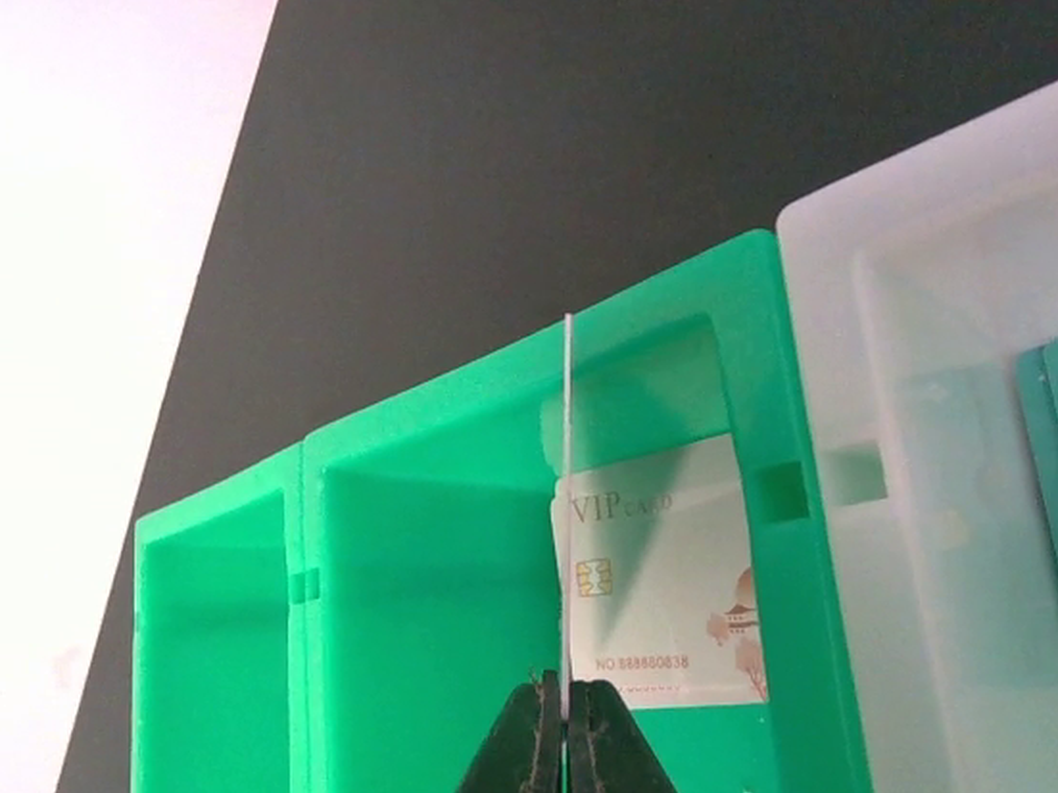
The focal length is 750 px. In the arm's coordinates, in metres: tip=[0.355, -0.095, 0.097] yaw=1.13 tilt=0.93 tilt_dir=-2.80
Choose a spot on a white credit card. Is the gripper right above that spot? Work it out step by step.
White credit card: pixel (663, 621)
Where the gripper would land: (858, 663)
Offset right in the image ~ -0.036 m
Offset up in the image ~ 0.008 m
Image right, in the arm's axes = (cos(yaw), sin(yaw)) = (cos(1.13), sin(1.13)) = (0.427, 0.904)
Image up, in the arm's axes = (-sin(yaw), cos(yaw)) = (-0.904, 0.427)
Move = offset right * image right + offset up * image up = -0.036 * (0.427, 0.904) + 0.008 * (-0.904, 0.427) = (-0.023, -0.029) m
Goal = tip + move = (0.355, -0.095) + (-0.023, -0.029) = (0.332, -0.124) m
Length of the move = sqrt((-0.023)**2 + (-0.029)**2) = 0.037 m
Lined up (within 0.02 m)? 0.037 >= 0.02, so no
